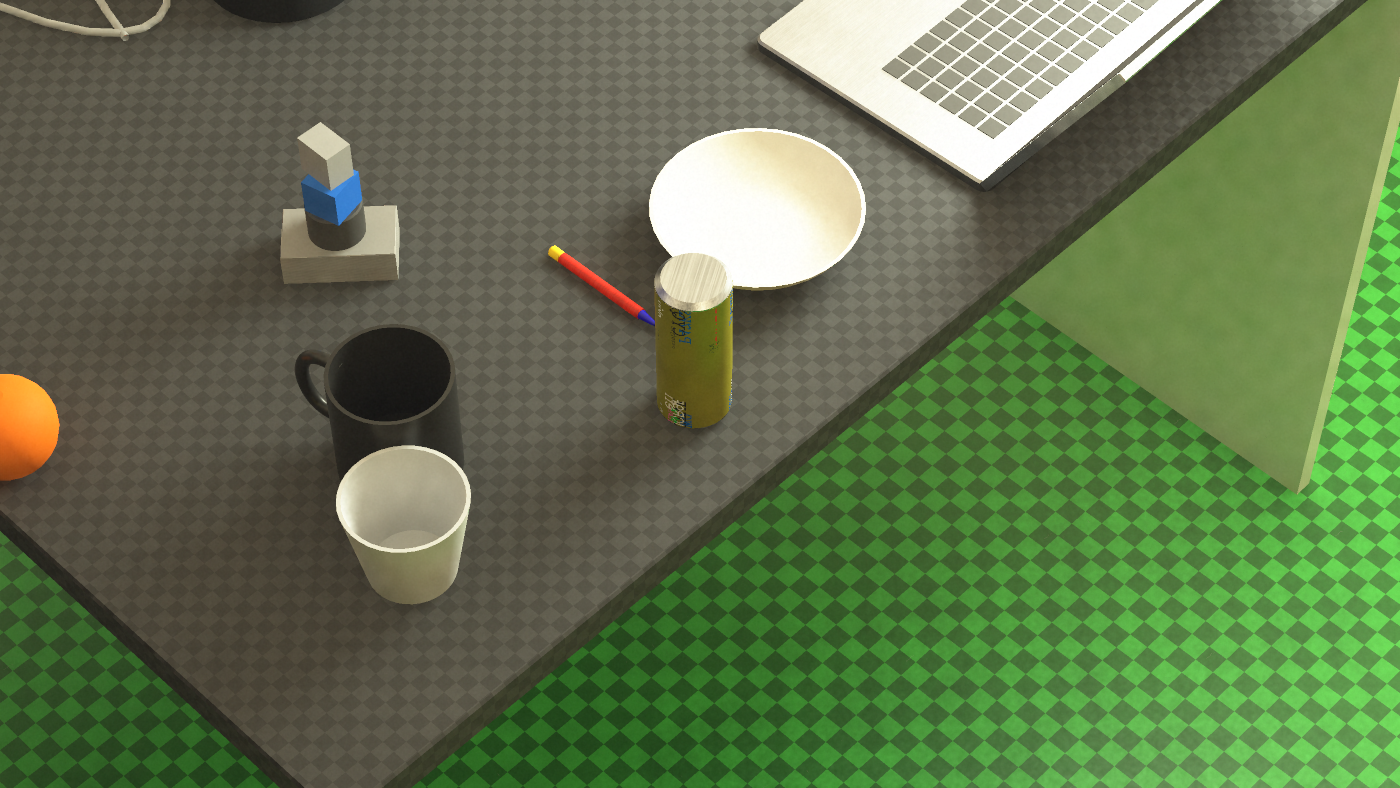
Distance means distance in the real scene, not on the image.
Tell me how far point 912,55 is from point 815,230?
193 millimetres

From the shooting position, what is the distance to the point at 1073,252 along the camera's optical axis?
3.050 metres

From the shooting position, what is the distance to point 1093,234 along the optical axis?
300.8cm

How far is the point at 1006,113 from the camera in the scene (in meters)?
2.299

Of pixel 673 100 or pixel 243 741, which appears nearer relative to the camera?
pixel 243 741

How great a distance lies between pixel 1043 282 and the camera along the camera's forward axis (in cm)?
311.9

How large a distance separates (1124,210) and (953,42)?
0.645 metres

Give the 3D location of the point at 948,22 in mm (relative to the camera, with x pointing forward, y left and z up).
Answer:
(2364, -195, 291)

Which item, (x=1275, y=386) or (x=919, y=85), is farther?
(x=1275, y=386)

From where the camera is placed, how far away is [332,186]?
7.032 feet

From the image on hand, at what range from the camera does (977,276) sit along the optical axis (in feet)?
7.255

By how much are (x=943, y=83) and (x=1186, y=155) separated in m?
0.576

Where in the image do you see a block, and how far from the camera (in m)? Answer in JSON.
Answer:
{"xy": [325, 156], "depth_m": 2.123}

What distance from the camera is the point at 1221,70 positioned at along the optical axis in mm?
2346

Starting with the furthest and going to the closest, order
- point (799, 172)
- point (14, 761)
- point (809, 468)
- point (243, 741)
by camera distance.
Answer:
point (809, 468), point (14, 761), point (799, 172), point (243, 741)

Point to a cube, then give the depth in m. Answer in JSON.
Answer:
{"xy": [332, 200], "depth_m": 2.145}

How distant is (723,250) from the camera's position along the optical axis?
2223 millimetres

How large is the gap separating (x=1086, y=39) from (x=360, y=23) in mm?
570

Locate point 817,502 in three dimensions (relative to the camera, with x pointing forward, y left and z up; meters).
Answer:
(3.006, -0.117, -0.108)
